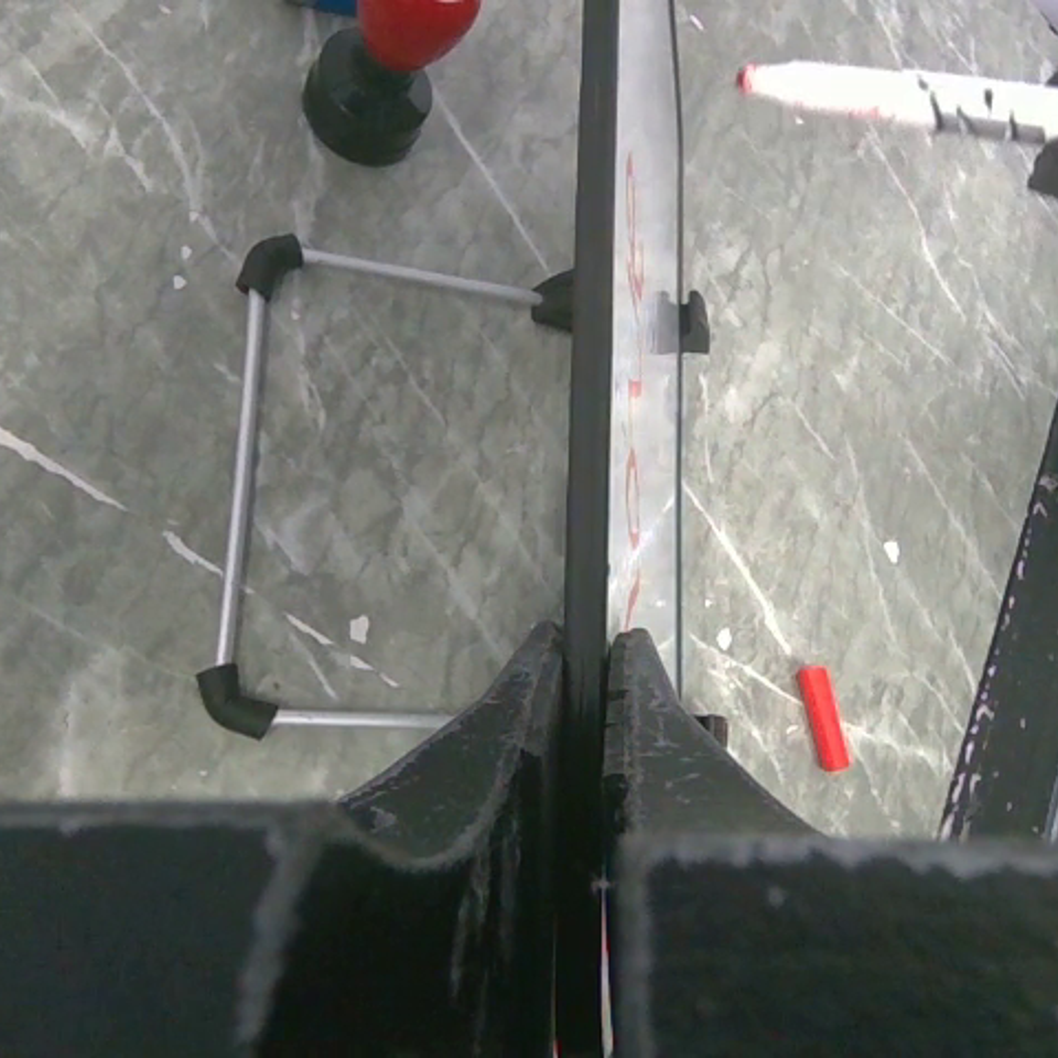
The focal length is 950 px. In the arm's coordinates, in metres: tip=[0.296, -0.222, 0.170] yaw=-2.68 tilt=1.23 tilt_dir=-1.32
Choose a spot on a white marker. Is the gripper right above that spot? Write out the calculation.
White marker: pixel (984, 109)
Going straight down, the gripper lands at: (337, 724)
Offset right in the picture ≈ 0.057 m
Offset up in the picture ≈ 0.100 m
Picture right, in the arm's axes = (cos(yaw), sin(yaw)) = (cos(-2.68), sin(-2.68)) = (-0.895, -0.445)
Picture up, in the arm's axes = (-sin(yaw), cos(yaw)) = (0.445, -0.895)
Move = offset right × picture right + offset up × picture up = 0.057 × (-0.895, -0.445) + 0.100 × (0.445, -0.895) = (-0.007, -0.115) m
Target = tip + move = (0.296, -0.222) + (-0.007, -0.115) = (0.289, -0.337) m
Length of the move = √((-0.007)² + (-0.115)²) = 0.115 m
Lined up (within 0.02 m)? 0.115 ≥ 0.02, so no
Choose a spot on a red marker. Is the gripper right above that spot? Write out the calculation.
Red marker: pixel (814, 682)
Going straight down, the gripper lands at: (337, 724)
Offset right in the picture ≈ 0.183 m
Offset up in the picture ≈ 0.027 m
Picture right, in the arm's axes = (cos(yaw), sin(yaw)) = (cos(-2.68), sin(-2.68)) = (-0.895, -0.445)
Picture up, in the arm's axes = (-sin(yaw), cos(yaw)) = (0.445, -0.895)
Move = offset right × picture right + offset up × picture up = 0.183 × (-0.895, -0.445) + 0.027 × (0.445, -0.895) = (-0.152, -0.106) m
Target = tip + move = (0.296, -0.222) + (-0.152, -0.106) = (0.144, -0.328) m
Length of the move = √((-0.152)² + (-0.106)²) = 0.185 m
Lined up (within 0.02 m)? 0.185 ≥ 0.02, so no
